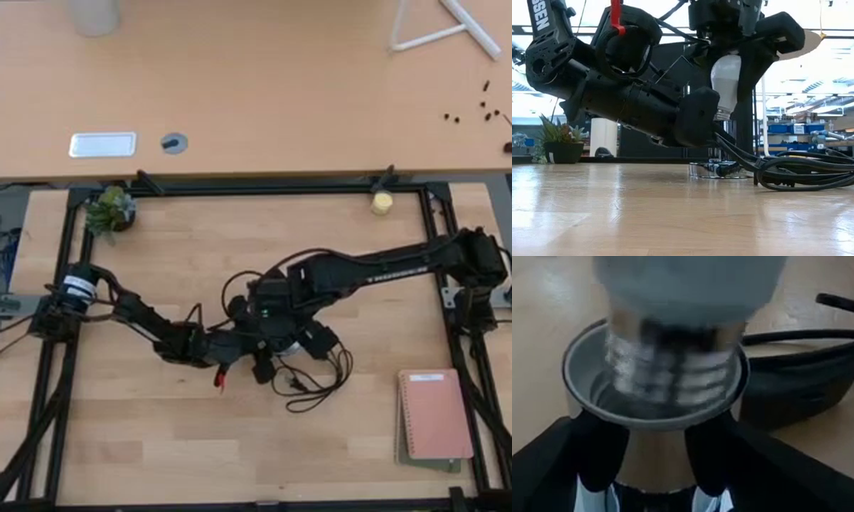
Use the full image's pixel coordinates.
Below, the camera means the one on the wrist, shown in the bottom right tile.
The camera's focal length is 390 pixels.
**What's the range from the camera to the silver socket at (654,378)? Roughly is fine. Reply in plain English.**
The silver socket at (654,378) sits 3 inches from the camera.

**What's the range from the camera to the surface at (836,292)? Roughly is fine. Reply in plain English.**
The surface at (836,292) sits 11 inches from the camera.

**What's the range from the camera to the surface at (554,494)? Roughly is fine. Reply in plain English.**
The surface at (554,494) sits 3 inches from the camera.

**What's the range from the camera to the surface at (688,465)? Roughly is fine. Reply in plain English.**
The surface at (688,465) sits 4 inches from the camera.

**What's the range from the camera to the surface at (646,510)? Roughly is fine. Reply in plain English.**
The surface at (646,510) sits 4 inches from the camera.

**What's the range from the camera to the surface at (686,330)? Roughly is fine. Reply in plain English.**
The surface at (686,330) sits 3 inches from the camera.

